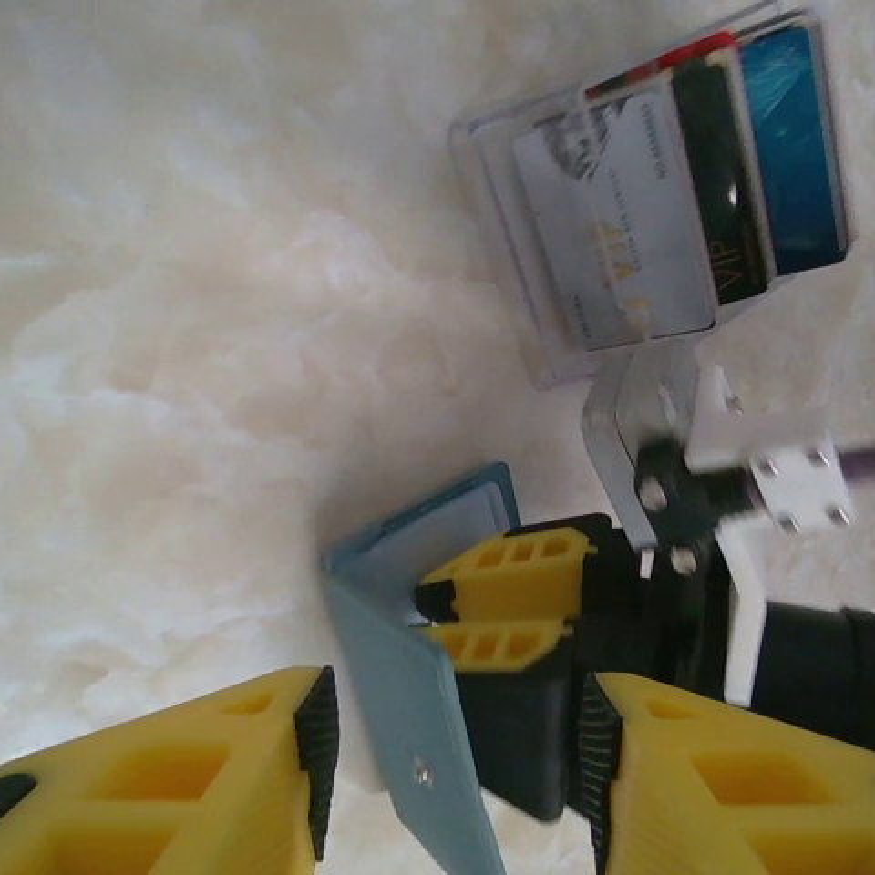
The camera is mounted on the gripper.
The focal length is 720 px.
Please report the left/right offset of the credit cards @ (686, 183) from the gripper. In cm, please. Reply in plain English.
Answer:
The side offset from the fingertips to the credit cards @ (686, 183) works out to 8 centimeters to the right.
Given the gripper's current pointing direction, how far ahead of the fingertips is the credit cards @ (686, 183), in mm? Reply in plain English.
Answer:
Measured along the approach axis, the fingertips are short of the credit cards @ (686, 183) by 195 millimeters.
